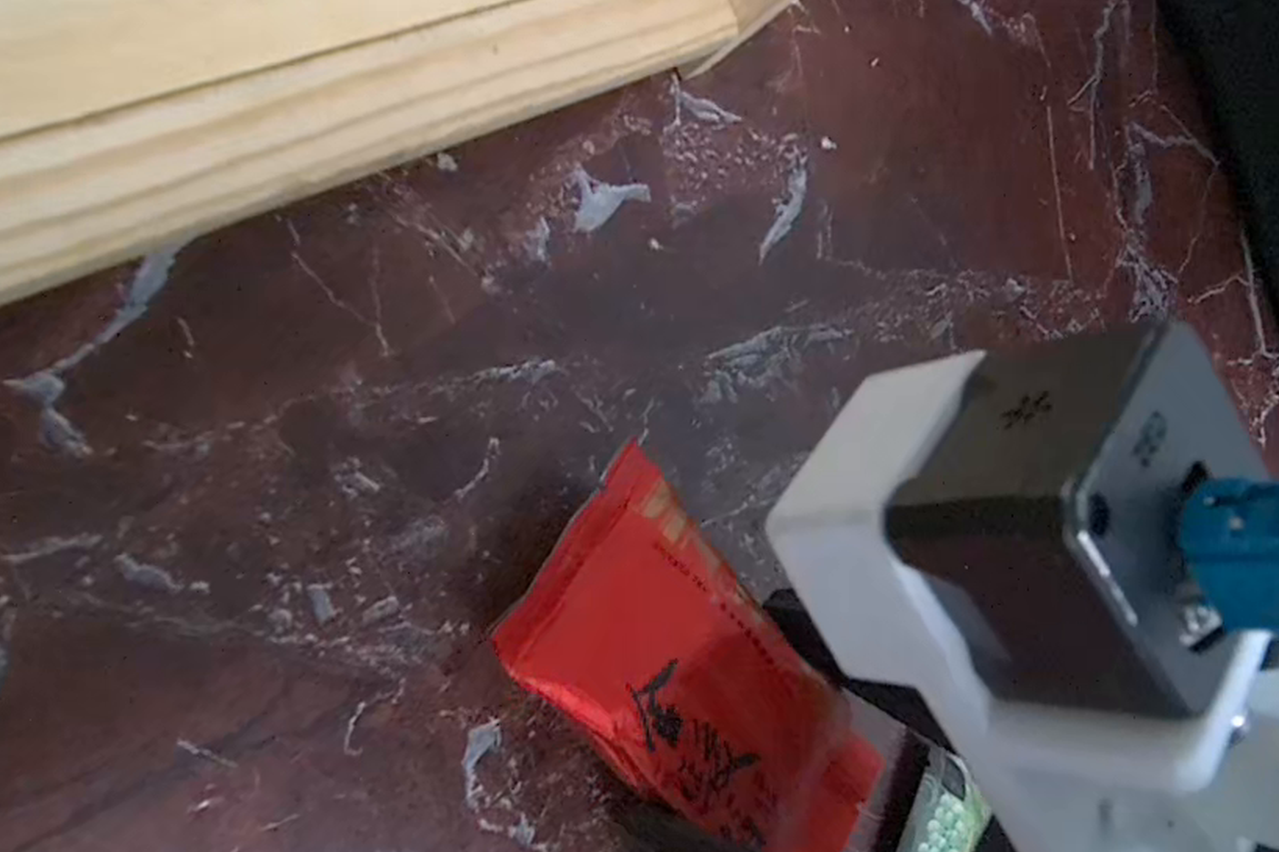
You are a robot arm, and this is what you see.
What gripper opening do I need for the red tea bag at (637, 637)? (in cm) 4.6 centimetres
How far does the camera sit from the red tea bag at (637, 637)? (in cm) 21.4 centimetres
